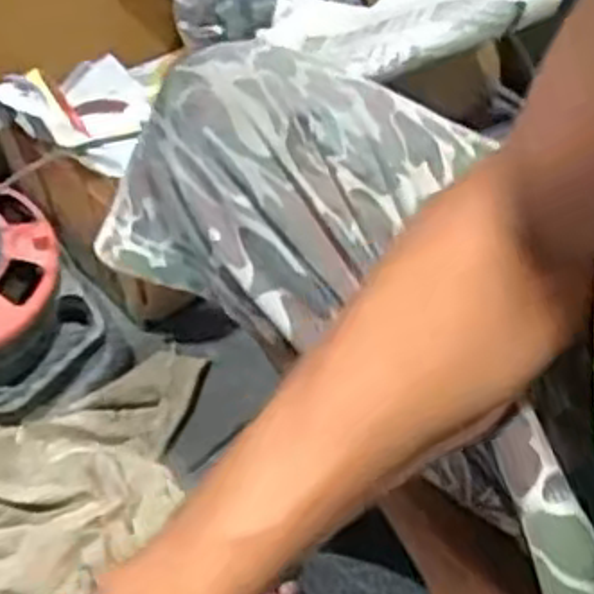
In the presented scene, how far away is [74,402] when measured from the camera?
2.926ft

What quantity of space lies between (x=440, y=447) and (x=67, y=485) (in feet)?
1.51

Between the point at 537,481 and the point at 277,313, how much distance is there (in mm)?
176

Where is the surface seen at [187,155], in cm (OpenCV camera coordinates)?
(-5.6, -7.4, 55.2)

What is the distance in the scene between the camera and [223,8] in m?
1.02

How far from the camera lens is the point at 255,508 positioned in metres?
0.42

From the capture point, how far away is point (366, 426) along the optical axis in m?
0.42

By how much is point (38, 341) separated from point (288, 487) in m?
0.52

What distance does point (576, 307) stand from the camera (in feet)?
1.43

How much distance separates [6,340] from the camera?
86.5cm

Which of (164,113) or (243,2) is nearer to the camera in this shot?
(164,113)

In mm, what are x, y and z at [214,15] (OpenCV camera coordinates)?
(-79, -270, 1015)

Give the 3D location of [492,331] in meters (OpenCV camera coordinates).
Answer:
(0.078, 0.014, 0.421)

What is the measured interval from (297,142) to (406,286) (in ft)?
0.48

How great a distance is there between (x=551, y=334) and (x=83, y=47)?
2.330 ft

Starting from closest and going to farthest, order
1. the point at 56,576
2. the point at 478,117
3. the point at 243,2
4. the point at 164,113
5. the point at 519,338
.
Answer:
the point at 519,338
the point at 164,113
the point at 56,576
the point at 243,2
the point at 478,117

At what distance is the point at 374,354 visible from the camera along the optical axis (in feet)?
1.38

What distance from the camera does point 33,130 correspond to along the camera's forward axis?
859 mm

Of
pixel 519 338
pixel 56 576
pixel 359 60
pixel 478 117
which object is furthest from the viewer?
pixel 478 117

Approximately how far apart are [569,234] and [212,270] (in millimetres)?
228

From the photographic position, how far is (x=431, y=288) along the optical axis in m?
0.42

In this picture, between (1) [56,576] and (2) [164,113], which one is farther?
(1) [56,576]
